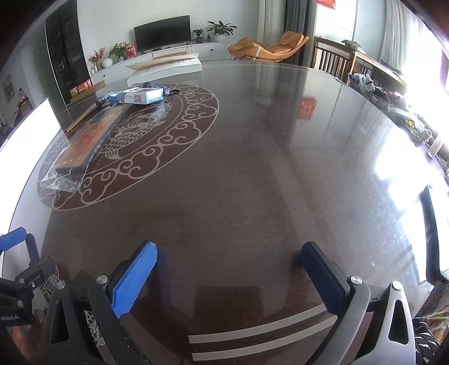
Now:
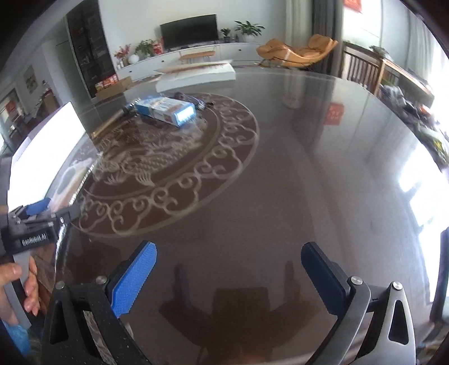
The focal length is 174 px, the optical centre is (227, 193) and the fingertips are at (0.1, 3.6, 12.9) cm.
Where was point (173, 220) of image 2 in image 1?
[135, 183]
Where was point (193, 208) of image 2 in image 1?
[154, 170]
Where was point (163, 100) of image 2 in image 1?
[133, 89]
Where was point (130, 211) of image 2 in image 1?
[98, 183]
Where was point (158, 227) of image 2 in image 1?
[121, 191]
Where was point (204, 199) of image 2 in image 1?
[165, 163]
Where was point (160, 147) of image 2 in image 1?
[128, 128]
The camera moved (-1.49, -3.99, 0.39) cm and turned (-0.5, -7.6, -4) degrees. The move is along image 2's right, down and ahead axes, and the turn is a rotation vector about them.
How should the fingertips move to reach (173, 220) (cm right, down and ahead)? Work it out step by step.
Match in image 1: (135, 183)
Lens distortion: too large to triangulate
Estimated depth: about 15.2 cm
Right of the camera: about -4.9 cm
Down from the camera: about 2.5 cm
Offset = (right, down, depth) - fingertips = (-4.9, 2.5, 15.2) - (0.1, 3.6, 12.9) = (-5.0, -1.1, 2.3) cm
Between the fingers? no
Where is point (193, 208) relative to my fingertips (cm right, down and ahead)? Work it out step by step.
Match in image 1: (154, 170)
Lens distortion: small
Without the rotation = (154, 170) rotated by (0.5, 7.6, 4) degrees = (181, 165)
Shift in y = 165 - 208 = -43 px
Pixels from centre = 165 - 193 = -28 px
Depth = (focal length * move down - pixels from centre * move ahead) / shift = (174 * (-3.99) - (-28) * 0.39) / (-43) = (-694.26 - (-10.92)) / (-43) = -683.34 / (-43) = 15.9 cm
Right of the camera = (x - centre x) * depth / focal length = (193 - 227) * 15.9 / 174 = -3.1 cm
Down from the camera = (y - centre y) * depth / focal length = (208 - 193) * 15.9 / 174 = 1.4 cm
Offset = (right, down, depth) - fingertips = (-3.1, 1.4, 15.9) - (0.1, 3.6, 12.9) = (-3.2, -2.2, 3.0) cm
Between the fingers? no
